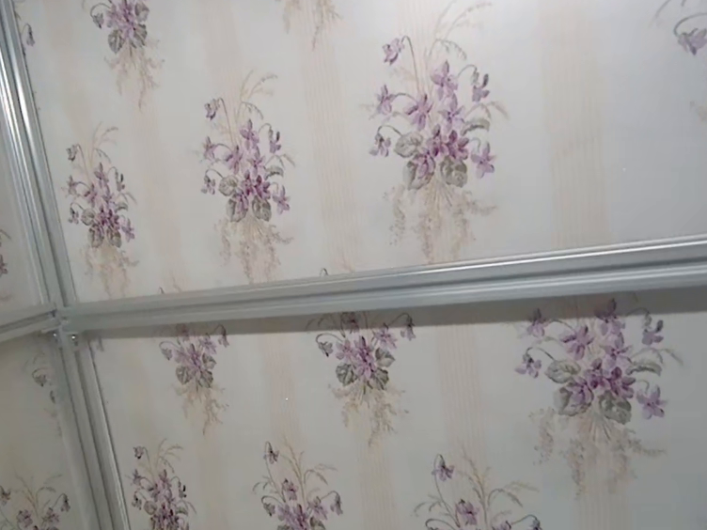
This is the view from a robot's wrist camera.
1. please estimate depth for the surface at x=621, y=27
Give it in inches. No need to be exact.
21 inches
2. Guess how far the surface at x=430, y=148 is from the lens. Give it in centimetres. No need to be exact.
60 centimetres
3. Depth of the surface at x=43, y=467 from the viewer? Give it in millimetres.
796 millimetres
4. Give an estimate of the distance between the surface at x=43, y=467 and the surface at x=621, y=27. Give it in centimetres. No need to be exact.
80 centimetres
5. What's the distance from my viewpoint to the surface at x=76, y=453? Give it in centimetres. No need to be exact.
84 centimetres
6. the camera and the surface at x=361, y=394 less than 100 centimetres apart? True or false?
True
